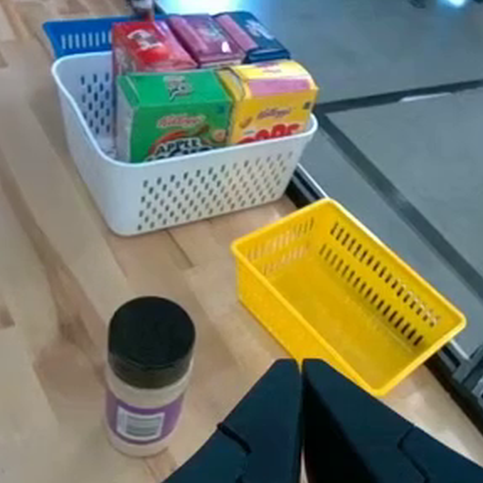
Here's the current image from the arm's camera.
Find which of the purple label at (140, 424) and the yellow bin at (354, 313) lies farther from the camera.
yellow bin
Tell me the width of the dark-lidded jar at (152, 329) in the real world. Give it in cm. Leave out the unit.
4.3
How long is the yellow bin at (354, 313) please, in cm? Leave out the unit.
16.2
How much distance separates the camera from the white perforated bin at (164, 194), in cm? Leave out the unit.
42.5
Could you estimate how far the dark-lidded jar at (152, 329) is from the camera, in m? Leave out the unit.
0.280
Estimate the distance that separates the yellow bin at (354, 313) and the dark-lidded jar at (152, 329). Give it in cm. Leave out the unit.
22.0
